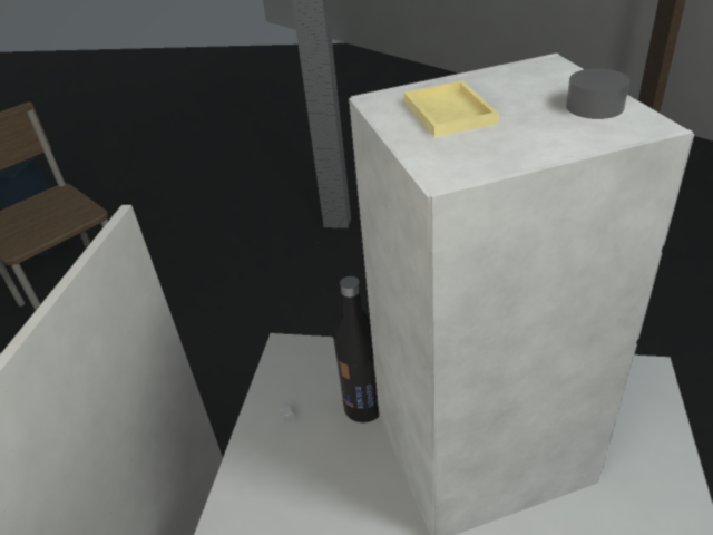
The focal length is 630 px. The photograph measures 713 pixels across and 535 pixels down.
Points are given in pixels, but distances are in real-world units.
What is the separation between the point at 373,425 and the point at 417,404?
329 mm

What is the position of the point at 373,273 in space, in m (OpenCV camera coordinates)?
(0.024, 0.009, 0.886)

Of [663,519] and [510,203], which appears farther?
[663,519]

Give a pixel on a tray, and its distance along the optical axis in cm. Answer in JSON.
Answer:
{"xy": [450, 108], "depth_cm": 71.6}

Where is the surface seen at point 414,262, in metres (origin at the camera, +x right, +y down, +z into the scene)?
(0.062, -0.005, 0.676)

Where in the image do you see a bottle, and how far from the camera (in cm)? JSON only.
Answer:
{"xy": [355, 356], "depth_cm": 104.0}

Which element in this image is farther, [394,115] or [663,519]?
[663,519]

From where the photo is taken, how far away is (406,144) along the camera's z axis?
0.665m

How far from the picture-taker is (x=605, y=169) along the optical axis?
2.055 ft

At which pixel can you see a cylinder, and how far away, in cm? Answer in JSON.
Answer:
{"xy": [597, 94], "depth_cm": 65.6}

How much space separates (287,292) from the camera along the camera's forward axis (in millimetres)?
2854

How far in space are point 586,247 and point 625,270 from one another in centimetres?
7.7

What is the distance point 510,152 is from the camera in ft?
2.079

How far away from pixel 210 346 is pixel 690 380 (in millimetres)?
1845

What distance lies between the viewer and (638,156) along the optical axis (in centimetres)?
63.0

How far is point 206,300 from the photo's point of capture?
9.380ft

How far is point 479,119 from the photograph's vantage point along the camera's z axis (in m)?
0.674

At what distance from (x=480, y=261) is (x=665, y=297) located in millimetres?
2299

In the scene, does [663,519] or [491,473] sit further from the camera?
[663,519]

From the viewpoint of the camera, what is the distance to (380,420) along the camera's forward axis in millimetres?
1148
